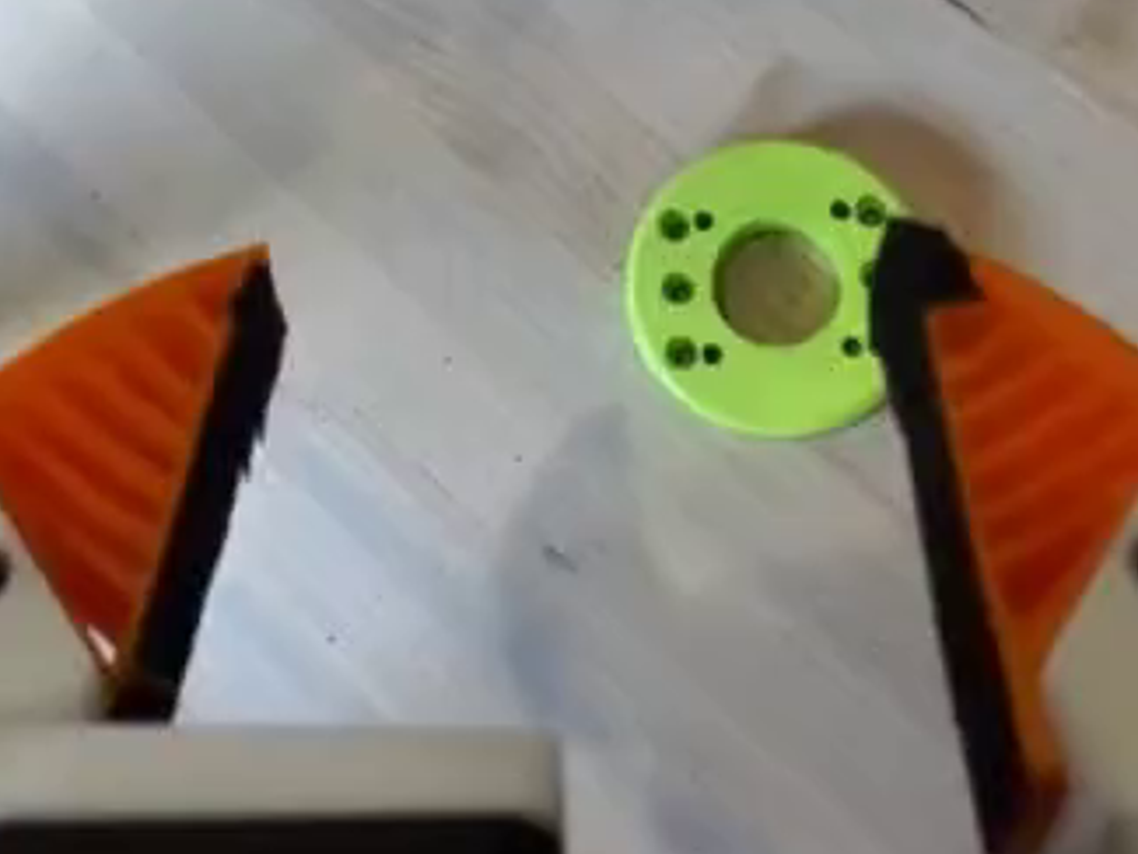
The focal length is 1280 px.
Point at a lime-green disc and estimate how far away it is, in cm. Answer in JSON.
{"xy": [768, 390], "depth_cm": 37.4}
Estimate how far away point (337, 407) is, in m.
0.418
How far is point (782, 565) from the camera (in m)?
0.381
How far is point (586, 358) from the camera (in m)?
0.406
